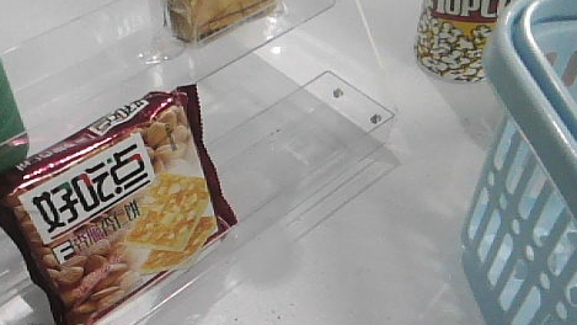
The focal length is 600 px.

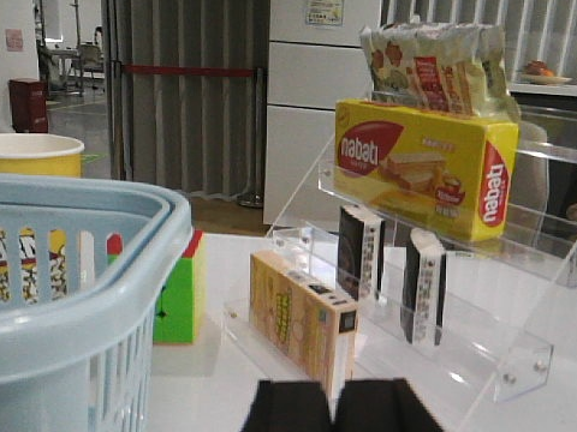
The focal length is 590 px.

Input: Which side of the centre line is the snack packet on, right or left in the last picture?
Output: right
